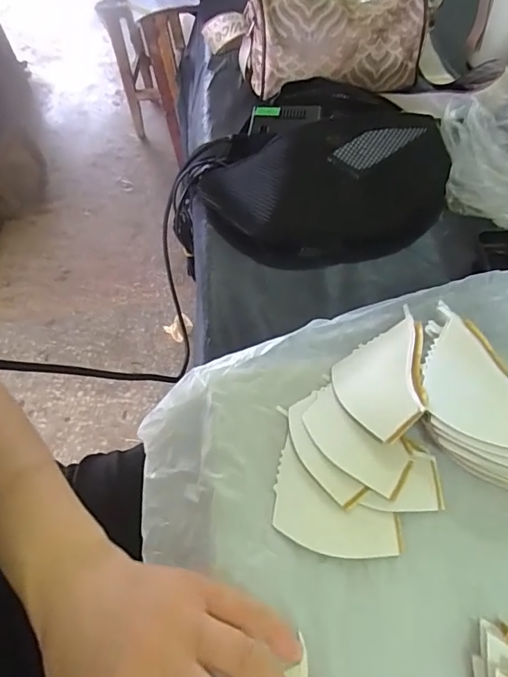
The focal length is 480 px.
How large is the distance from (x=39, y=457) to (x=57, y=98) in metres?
2.224

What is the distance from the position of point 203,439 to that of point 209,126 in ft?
1.484

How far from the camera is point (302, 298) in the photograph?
1.462 feet

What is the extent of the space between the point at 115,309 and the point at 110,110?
1109 millimetres

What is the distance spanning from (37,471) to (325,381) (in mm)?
199

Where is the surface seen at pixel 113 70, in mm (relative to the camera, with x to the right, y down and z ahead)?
(-638, -1217, 2115)

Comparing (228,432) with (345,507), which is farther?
(228,432)

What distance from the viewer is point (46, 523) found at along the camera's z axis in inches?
11.57

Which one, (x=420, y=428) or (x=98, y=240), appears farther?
(x=98, y=240)

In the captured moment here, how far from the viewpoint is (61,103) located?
6.859 feet

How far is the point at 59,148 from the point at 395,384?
1.929m

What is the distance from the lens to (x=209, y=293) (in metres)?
0.439

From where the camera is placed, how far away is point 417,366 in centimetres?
34.1

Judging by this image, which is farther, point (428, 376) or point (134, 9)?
point (134, 9)

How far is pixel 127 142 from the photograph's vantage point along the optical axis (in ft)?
5.946

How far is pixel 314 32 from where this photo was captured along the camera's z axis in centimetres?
55.6

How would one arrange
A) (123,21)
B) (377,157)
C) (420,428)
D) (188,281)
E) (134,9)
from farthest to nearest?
(123,21), (188,281), (134,9), (377,157), (420,428)

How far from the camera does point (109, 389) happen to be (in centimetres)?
124.8

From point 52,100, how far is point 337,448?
7.527 ft

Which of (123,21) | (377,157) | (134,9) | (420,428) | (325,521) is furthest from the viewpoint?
(123,21)

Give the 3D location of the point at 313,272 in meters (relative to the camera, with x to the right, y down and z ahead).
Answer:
(0.058, -0.064, 0.460)

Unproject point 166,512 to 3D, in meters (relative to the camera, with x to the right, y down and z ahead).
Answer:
(-0.058, 0.116, 0.341)

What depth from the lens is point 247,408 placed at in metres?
0.354
